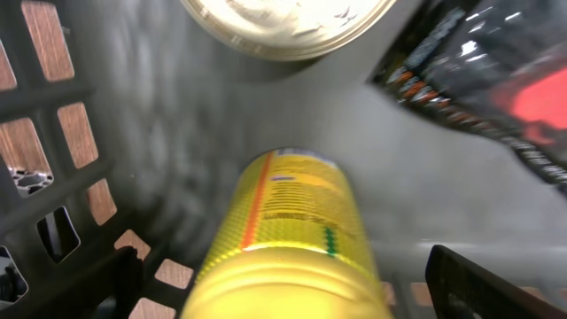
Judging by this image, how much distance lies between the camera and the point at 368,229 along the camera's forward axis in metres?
0.15

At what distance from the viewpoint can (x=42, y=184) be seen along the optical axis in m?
0.10

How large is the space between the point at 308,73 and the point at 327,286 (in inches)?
3.51

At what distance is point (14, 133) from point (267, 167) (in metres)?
0.08

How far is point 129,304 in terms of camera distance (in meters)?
0.09

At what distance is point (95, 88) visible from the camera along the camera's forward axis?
4.75 inches

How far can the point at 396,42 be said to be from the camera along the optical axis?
0.377 ft

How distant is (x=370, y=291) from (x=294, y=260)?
0.02 metres

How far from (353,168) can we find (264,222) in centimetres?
7.2

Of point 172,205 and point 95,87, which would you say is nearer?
point 95,87

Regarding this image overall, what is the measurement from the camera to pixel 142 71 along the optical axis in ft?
0.42

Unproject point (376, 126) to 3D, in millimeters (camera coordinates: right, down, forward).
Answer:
(42, -16, 131)

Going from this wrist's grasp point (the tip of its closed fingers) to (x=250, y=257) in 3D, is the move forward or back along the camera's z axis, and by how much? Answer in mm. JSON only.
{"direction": "back", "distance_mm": 26}

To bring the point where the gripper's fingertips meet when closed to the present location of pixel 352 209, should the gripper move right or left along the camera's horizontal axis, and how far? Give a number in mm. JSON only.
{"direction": "right", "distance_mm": 26}

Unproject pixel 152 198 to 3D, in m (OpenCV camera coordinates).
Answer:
(-0.070, 0.020, 0.152)

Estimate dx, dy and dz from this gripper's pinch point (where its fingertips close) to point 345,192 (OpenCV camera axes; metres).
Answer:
(0.026, -0.021, 0.021)

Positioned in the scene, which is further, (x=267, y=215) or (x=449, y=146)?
(x=449, y=146)

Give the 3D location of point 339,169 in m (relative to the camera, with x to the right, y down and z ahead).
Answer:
(0.027, 0.004, 0.138)

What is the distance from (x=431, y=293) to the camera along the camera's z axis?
92 mm

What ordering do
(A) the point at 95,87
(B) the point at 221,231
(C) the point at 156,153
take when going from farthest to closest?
(C) the point at 156,153 → (A) the point at 95,87 → (B) the point at 221,231

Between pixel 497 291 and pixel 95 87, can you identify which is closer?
pixel 497 291

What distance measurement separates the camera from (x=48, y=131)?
0.335 feet

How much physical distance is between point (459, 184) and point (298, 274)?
0.368 feet

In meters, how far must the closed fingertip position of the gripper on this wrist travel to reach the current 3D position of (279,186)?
0.03

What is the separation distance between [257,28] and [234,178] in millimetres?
78

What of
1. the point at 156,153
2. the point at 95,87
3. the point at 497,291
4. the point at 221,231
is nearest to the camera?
the point at 497,291

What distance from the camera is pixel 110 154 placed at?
13.2 centimetres
